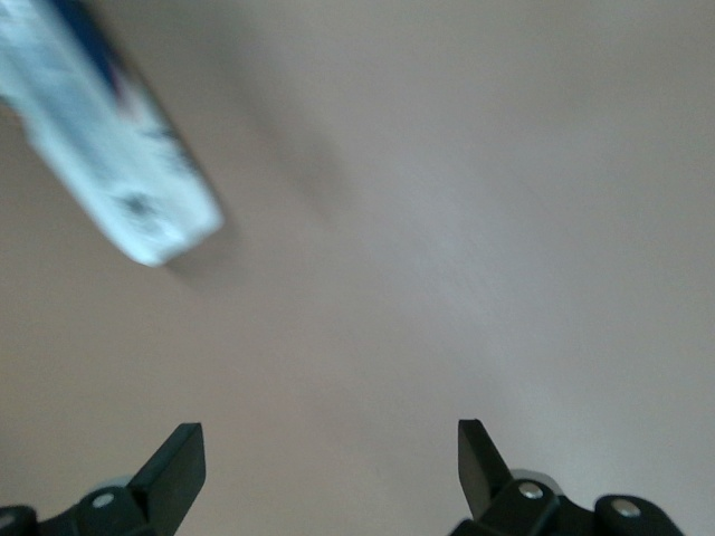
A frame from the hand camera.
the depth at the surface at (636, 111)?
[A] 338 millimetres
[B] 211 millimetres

[A] 338 millimetres

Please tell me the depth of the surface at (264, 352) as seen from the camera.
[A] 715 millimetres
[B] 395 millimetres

[B] 395 millimetres

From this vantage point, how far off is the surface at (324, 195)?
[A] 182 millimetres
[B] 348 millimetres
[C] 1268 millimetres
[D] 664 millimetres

[B] 348 millimetres

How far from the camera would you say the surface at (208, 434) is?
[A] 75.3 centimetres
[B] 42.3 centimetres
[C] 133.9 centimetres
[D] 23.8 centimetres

[B] 42.3 centimetres

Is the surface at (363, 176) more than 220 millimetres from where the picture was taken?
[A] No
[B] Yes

[B] Yes

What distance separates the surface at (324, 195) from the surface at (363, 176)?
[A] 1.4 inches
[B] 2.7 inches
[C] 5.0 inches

[A] 1.4 inches

